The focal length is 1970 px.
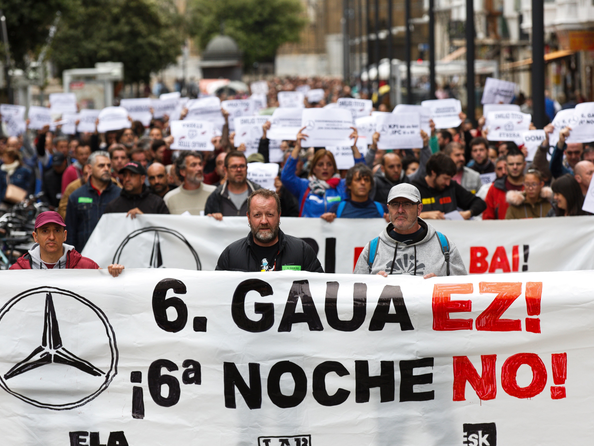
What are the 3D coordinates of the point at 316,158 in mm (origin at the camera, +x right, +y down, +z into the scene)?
(169, -548, 16767)

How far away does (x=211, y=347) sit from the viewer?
411 inches

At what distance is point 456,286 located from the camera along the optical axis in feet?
33.9

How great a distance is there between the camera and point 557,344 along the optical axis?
10.2 m

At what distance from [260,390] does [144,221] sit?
18.9 feet

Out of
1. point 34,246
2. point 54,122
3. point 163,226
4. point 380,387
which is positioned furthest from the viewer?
point 54,122

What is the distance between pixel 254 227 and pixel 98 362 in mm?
1150

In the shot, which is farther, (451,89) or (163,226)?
(451,89)

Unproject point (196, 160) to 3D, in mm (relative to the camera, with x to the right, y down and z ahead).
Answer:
(-851, -528, 16792)

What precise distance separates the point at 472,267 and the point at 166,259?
2.46 metres

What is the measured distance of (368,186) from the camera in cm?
1490

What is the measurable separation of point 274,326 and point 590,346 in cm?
165

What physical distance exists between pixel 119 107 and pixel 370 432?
2215 cm

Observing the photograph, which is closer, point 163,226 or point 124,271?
point 124,271

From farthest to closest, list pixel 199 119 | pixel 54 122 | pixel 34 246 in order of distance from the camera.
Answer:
pixel 54 122 > pixel 199 119 > pixel 34 246

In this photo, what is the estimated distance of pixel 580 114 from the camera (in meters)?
17.5

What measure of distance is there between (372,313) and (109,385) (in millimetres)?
1431

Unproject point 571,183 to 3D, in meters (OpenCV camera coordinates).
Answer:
(2.09, -0.30, 15.00)

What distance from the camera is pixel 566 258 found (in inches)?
601

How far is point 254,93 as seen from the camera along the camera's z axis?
6062 centimetres

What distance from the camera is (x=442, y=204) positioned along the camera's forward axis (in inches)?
630

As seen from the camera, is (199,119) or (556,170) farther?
(199,119)

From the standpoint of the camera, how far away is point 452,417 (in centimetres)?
1007
